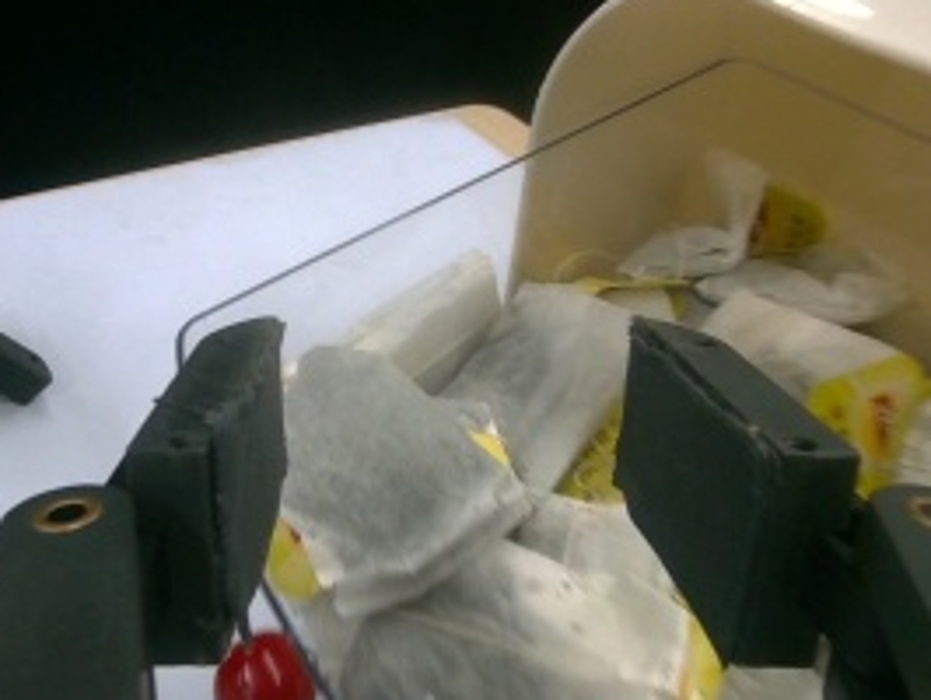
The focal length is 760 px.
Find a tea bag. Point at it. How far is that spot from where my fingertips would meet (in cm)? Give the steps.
Where the fingertips would meet: pixel (444, 366), depth ≈ 11.2 cm
Tea bag: pixel (397, 495), depth ≈ 13.2 cm
Ahead = object depth - fingertip depth = 13.2 - 11.2 = 2.0 cm
Right of the fingertips ≈ -0.6 cm
Down from the fingertips ≈ 2.4 cm
Straight-line distance = √(ahead² + right² + down²) = √(2.0² + (-0.6)² + 2.4²) = 3.2 cm
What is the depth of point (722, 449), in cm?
7.7
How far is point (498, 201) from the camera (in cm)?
47.4
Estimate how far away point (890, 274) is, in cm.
16.7
